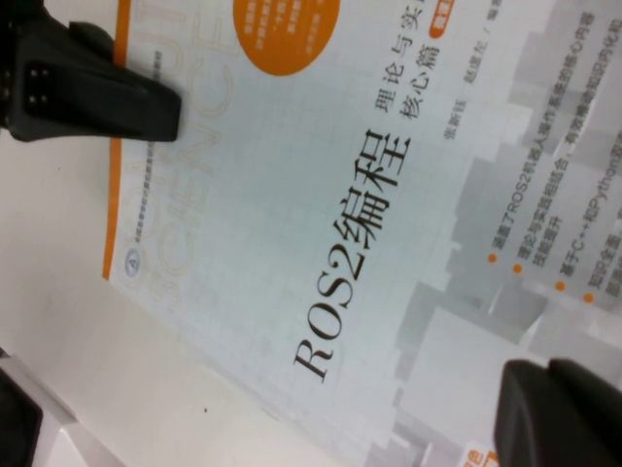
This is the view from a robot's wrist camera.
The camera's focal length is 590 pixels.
> Taking depth into account, what's the distance between the surface at x=17, y=73 and the surface at x=440, y=408 in mm? Tell me briefly.
Around 227 mm, point to point.
> How far away does the surface at x=17, y=73 sit from the point where this was shot in mm? Tell me briefly.
Looks like 262 mm.
> The surface at x=46, y=67 and the surface at x=363, y=411: distance in mm? Tell me briefly.
~204 mm
> From the camera, how far is the surface at x=440, y=408 in mm? Tell me briefly.
Roughly 221 mm from the viewpoint.
> The surface at x=363, y=411: more than 100 mm from the lens or not?
Yes.
